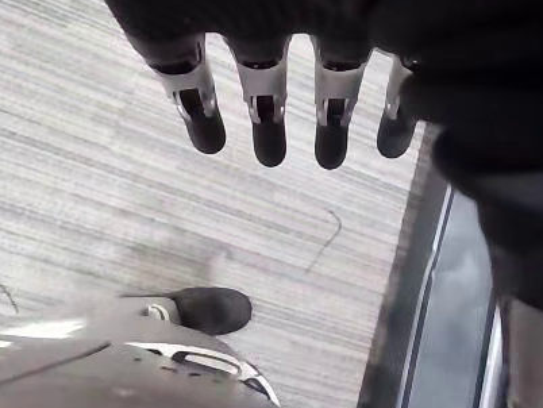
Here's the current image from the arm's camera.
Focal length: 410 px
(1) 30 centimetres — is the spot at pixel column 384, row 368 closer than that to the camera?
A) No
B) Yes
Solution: A) No
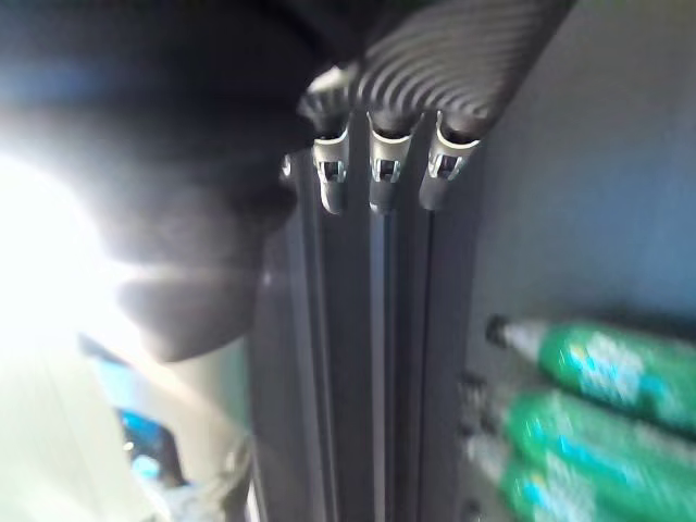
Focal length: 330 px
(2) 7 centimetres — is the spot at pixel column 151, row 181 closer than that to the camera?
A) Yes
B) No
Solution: A) Yes
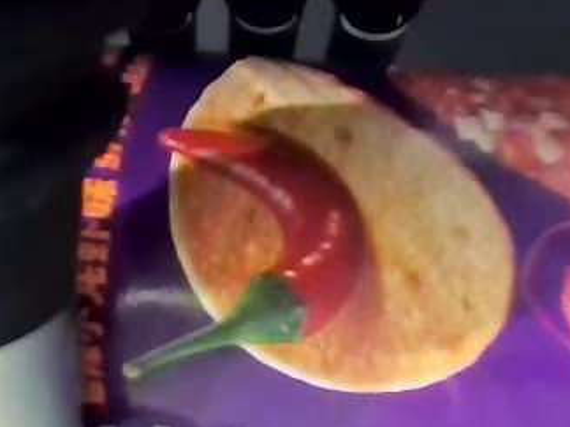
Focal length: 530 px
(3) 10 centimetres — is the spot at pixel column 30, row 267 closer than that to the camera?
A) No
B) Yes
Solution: B) Yes
